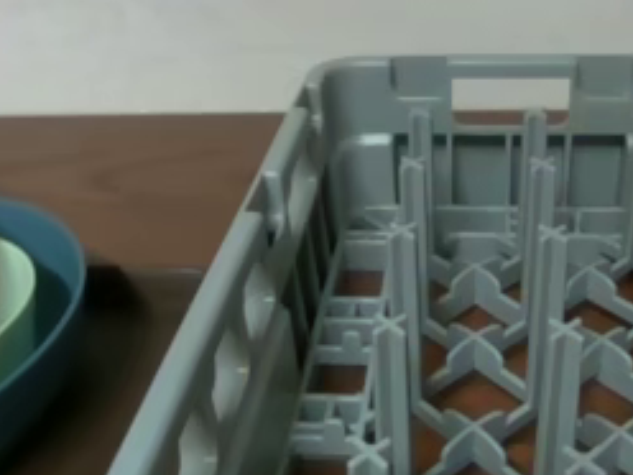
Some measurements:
### Kindly provide the distance between the point at (432,297) and the point at (195,31).
(A) 15.5 cm (B) 21.8 cm (C) 30.7 cm (D) 43.3 cm
C

### How far away does the point at (389,49) sit from the point where this was shot?
(A) 114.5 cm (B) 29.5 cm (C) 58.1 cm
C

### In this image, which is closer: the point at (54,77) or the point at (450,407)?
(A) the point at (54,77) (B) the point at (450,407)
B

### Depth reading at the point at (498,131)?
(A) 41.7 cm (B) 81.5 cm
A

### Camera-to-point at (195,192) range?
(A) 21.6 cm (B) 53.0 cm (C) 33.8 cm
B

### how far away is the point at (432,297) from the camera in this shot
(A) 39.4 cm (B) 63.9 cm
A

### Estimate how far the point at (498,131) lies from the point at (195,192) in the physical scene.
(A) 20.4 cm (B) 10.9 cm (C) 3.1 cm (D) 5.8 cm
A

